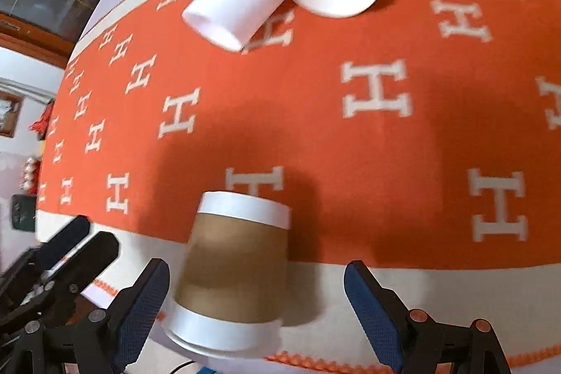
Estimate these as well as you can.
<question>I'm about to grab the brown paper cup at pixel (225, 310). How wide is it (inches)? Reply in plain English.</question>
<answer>Width-wise, the brown paper cup at pixel (225, 310) comes in at 2.3 inches.</answer>
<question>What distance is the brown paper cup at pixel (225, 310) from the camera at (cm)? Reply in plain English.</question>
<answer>From where the picture was taken, the brown paper cup at pixel (225, 310) is about 11.9 centimeters away.</answer>
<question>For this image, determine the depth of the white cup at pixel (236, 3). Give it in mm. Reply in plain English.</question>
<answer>The white cup at pixel (236, 3) appears at a camera distance of 157 millimeters.</answer>
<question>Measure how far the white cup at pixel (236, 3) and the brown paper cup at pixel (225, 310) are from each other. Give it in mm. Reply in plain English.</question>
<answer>The distance of the white cup at pixel (236, 3) from the brown paper cup at pixel (225, 310) is about 216 millimeters.</answer>
